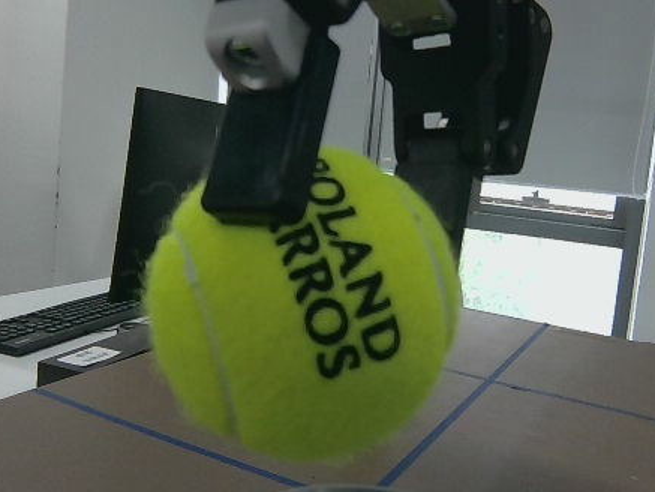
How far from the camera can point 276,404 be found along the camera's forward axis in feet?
0.582

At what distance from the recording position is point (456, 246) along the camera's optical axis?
0.243 metres

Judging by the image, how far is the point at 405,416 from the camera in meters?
0.180

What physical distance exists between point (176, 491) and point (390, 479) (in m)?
0.188

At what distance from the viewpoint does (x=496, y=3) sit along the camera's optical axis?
0.231m

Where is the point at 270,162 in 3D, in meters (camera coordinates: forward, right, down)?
(0.165, -0.013, -0.020)

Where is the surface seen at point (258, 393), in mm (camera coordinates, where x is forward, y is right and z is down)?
(177, -17, 37)

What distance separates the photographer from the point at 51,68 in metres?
2.246

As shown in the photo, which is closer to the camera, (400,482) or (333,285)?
(333,285)

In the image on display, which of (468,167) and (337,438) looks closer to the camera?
(337,438)

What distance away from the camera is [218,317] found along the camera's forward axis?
0.578 feet

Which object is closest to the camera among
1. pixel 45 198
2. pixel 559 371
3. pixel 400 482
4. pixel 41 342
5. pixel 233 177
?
pixel 233 177

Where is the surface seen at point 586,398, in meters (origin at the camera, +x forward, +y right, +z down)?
(0.893, 0.334, 0.196)

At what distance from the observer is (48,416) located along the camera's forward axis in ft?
2.321

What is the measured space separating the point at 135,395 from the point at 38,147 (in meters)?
1.752

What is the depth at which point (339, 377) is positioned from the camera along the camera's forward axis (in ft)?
0.571

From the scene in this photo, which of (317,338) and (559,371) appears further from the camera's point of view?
(559,371)

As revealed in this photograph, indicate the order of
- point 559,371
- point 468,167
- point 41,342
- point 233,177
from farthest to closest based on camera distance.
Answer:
1. point 41,342
2. point 559,371
3. point 468,167
4. point 233,177

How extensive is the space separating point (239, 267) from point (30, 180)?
7.725 feet

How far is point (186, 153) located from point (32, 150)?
1416mm

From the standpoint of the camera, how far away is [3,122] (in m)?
2.343

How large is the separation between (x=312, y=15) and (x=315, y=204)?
0.046 m

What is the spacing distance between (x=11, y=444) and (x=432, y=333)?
0.580 meters
